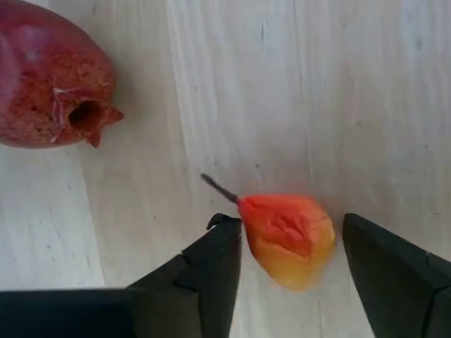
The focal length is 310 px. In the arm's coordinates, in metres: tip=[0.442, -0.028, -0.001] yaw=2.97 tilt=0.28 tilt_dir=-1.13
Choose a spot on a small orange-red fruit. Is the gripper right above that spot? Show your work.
Small orange-red fruit: pixel (287, 241)
Where the gripper would land: (290, 224)
Error right in the picture: about 0.001 m
Error up in the picture: about -0.001 m
Picture right, in the arm's axes = (cos(yaw), sin(yaw)) = (cos(2.97), sin(2.97)) = (-0.985, 0.171)
Picture up, in the arm's axes = (-sin(yaw), cos(yaw)) = (-0.171, -0.985)
Move = error right * picture right + error up * picture up = 0.001 * (-0.985, 0.171) + (-0.001) * (-0.171, -0.985) = (-0.001, 0.001) m
New position = tip + move = (0.442, -0.028) + (-0.001, 0.001) = (0.441, -0.027) m
Distance to move = sqrt((-0.001)^2 + 0.001^2) = 0.001 m
Lined up (within 0.02 m)? 0.001 < 0.02, so yes
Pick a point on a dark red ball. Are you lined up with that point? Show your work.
Dark red ball: pixel (29, 76)
Where the gripper would land: (290, 224)
Error right in the picture: about -0.068 m
Error up in the picture: about 0.048 m
Picture right, in the arm's axes = (cos(yaw), sin(yaw)) = (cos(2.97), sin(2.97)) = (-0.985, 0.171)
Picture up, in the arm's axes = (-sin(yaw), cos(yaw)) = (-0.171, -0.985)
Move = error right * picture right + error up * picture up = -0.068 * (-0.985, 0.171) + 0.048 * (-0.171, -0.985) = (0.059, -0.059) m
New position = tip + move = (0.442, -0.028) + (0.059, -0.059) = (0.501, -0.087) m
Distance to move = sqrt(0.059^2 + (-0.059)^2) = 0.083 m
Lined up (within 0.02 m)? 0.083 >= 0.02, so no
